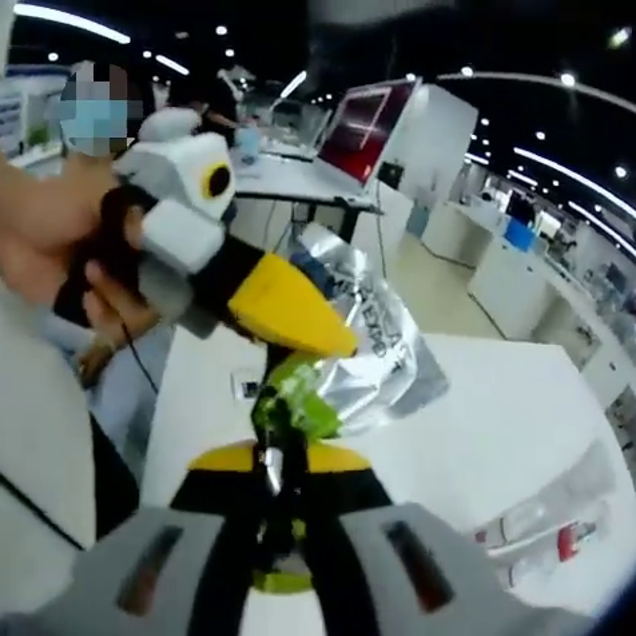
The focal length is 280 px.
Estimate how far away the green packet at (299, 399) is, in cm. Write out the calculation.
Physical size ≈ 2.9 cm
Opposite edges: (294, 427), (308, 355)
Apparent size = √((308 - 294)² + (427 - 355)²) = 73 px
Distance from the camera = focal length × physical size / apparent size = 280 × 2.9 / 73 = 11.1 cm
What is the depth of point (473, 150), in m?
3.510
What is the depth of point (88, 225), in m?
0.123
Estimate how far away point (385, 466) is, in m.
0.266
